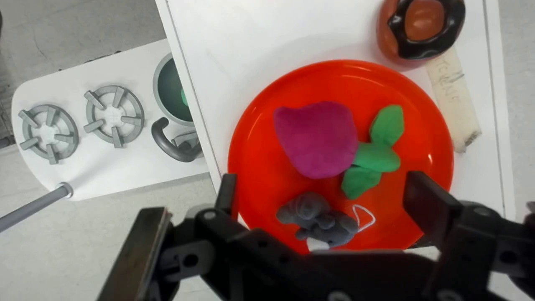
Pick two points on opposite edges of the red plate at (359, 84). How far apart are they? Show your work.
Real span ≈ 18.0 cm
Edge pixels: (228, 160), (452, 151)
Apparent span = √((452 - 228)² + (160 - 151)²) = 224 px
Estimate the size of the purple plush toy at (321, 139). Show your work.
Real span ≈ 5.9 cm
Edge pixels: (281, 145), (356, 135)
Apparent span = √((356 - 281)² + (145 - 135)²) = 76 px
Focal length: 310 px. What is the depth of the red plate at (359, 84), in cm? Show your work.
Depth = focal length · real span / apparent span = 310 · 18.0 / 224 = 24.9 cm
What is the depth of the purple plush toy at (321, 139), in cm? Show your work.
Depth = focal length · real span / apparent span = 310 · 5.9 / 76 = 24.1 cm
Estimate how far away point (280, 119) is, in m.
0.228
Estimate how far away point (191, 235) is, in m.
0.111
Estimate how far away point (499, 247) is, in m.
0.103
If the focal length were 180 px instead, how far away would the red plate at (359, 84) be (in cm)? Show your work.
Depth = focal length · real span / apparent span = 180 · 18.0 / 224 = 14.5 cm
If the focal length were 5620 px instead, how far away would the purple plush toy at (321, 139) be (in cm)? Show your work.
Depth = focal length · real span / apparent span = 5620 · 5.9 / 76 = 436.3 cm
